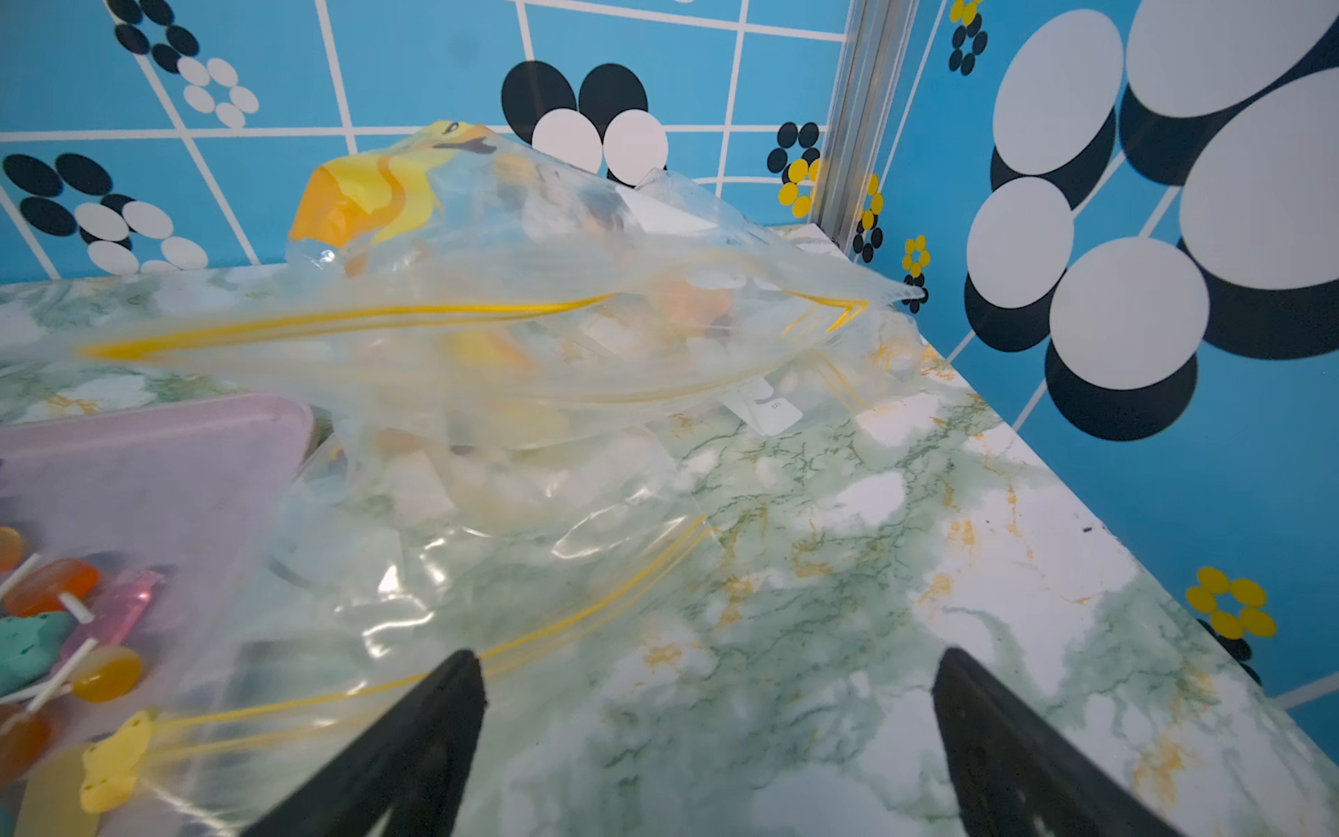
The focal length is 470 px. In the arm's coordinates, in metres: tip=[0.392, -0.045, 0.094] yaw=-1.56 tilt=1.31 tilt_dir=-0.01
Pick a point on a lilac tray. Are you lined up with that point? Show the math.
Lilac tray: pixel (155, 486)
Going straight down, the gripper lands at: (679, 782)
Gap right in the picture ~ -0.230 m
Gap up in the picture ~ 0.091 m
Picture right, in the arm's axes = (cos(yaw), sin(yaw)) = (cos(-1.56), sin(-1.56)) = (0.011, -1.000)
Picture up, in the arm's axes = (-sin(yaw), cos(yaw)) = (1.000, 0.011)
Move = gap right * picture right + gap up * picture up = -0.230 * (0.011, -1.000) + 0.091 * (1.000, 0.011) = (0.088, 0.231) m
Target = tip + move = (0.392, -0.045) + (0.088, 0.231) = (0.480, 0.186) m
Distance to move = sqrt(0.088**2 + 0.231**2) = 0.247 m
Lined up (within 0.02 m)? 0.247 >= 0.02, so no
